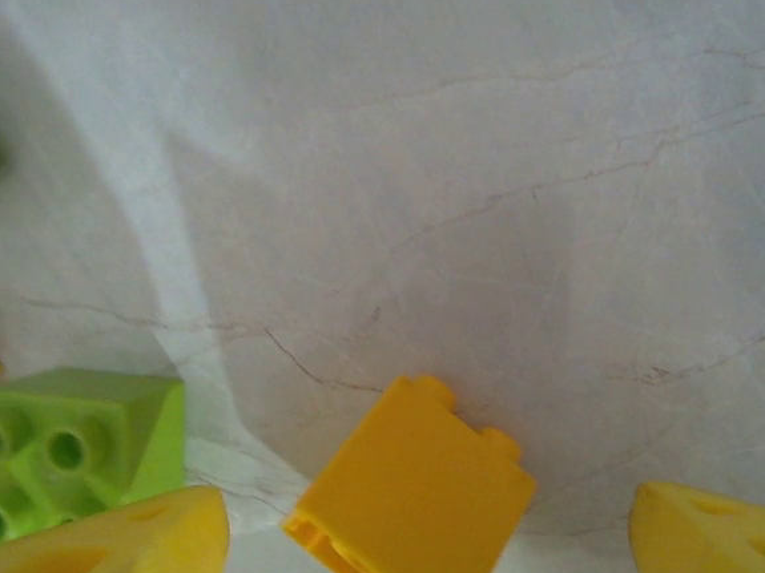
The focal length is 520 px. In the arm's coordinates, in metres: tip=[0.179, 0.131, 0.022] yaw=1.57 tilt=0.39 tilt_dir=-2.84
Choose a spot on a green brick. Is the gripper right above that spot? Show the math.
Green brick: pixel (92, 442)
Spot straight below the gripper: (426, 511)
Error right in the picture ≈ -0.058 m
Error up in the picture ≈ 0.013 m
Picture right, in the arm's axes = (cos(yaw), sin(yaw)) = (cos(1.57), sin(1.57)) = (0.001, 1.000)
Picture up, in the arm's axes = (-sin(yaw), cos(yaw)) = (-1.000, 0.001)
Move = error right × picture right + error up × picture up = -0.058 × (0.001, 1.000) + 0.013 × (-1.000, 0.001) = (-0.013, -0.058) m
Target = tip + move = (0.179, 0.131) + (-0.013, -0.058) = (0.166, 0.073) m
Length of the move = √((-0.013)² + (-0.058)²) = 0.059 m
Lined up (within 0.02 m)? 0.059 ≥ 0.02, so no
